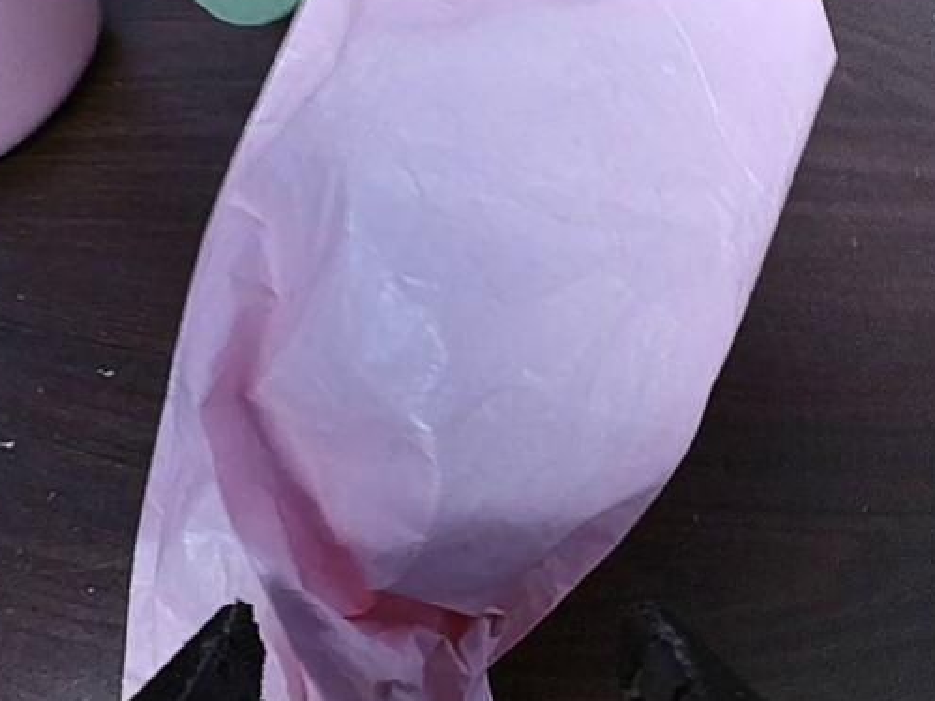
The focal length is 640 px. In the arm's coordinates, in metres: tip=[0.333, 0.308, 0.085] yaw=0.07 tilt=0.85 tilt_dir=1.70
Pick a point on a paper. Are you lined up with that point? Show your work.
Paper: at (510, 175)
Where the gripper would land if lowered straight down: (447, 630)
Gap right in the picture ≈ 0.014 m
Gap up in the picture ≈ 0.069 m
Picture right, in the arm's axes = (cos(yaw), sin(yaw)) = (cos(0.07), sin(0.07)) = (0.998, 0.070)
Picture up, in the arm's axes = (-sin(yaw), cos(yaw)) = (-0.070, 0.998)
Move = gap right × picture right + gap up × picture up = 0.014 × (0.998, 0.070) + 0.069 × (-0.070, 0.998) = (0.009, 0.070) m
New position = tip + move = (0.333, 0.308) + (0.009, 0.070) = (0.342, 0.378) m
Length of the move = √(0.009² + 0.070²) = 0.071 m
Lined up (within 0.02 m)? 0.071 ≥ 0.02, so no
